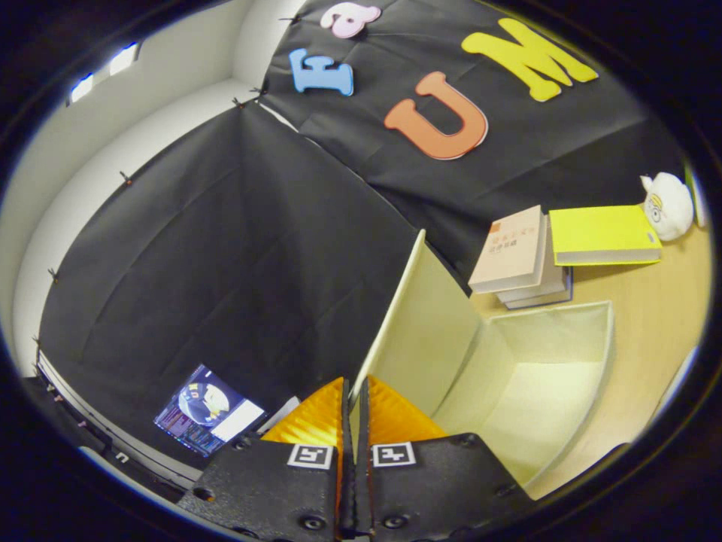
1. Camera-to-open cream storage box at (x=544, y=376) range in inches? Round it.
11 inches
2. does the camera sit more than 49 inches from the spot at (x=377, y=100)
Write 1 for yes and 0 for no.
0
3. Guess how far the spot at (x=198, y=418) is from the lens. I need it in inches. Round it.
23 inches
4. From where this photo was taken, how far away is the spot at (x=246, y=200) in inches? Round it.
32 inches
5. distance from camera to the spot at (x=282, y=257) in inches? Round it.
33 inches
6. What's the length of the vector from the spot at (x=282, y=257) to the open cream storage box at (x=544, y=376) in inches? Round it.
34 inches
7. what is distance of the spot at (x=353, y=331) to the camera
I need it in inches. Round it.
34 inches
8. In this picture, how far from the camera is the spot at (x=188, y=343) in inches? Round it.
27 inches
